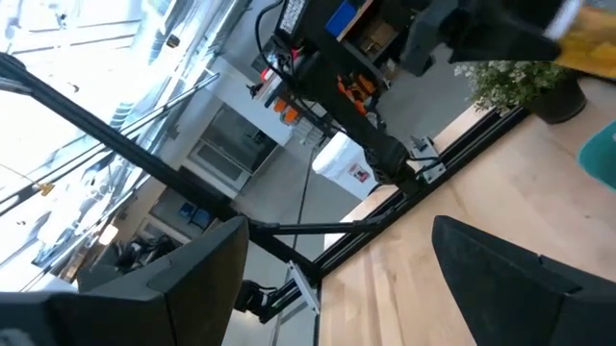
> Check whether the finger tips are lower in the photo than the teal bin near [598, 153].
Yes.
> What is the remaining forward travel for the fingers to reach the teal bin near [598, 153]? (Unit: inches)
10.4
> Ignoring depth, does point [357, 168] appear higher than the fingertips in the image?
Yes.
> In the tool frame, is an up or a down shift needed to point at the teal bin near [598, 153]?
down
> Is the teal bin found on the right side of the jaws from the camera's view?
Yes.
